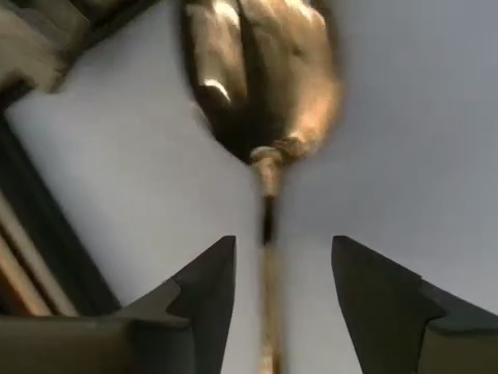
**Question:** How far apart are the fingertips and the dark bronze-looking spoon at (x=265, y=94)? I need it in cm. Digits only.
**Answer:** 4.9

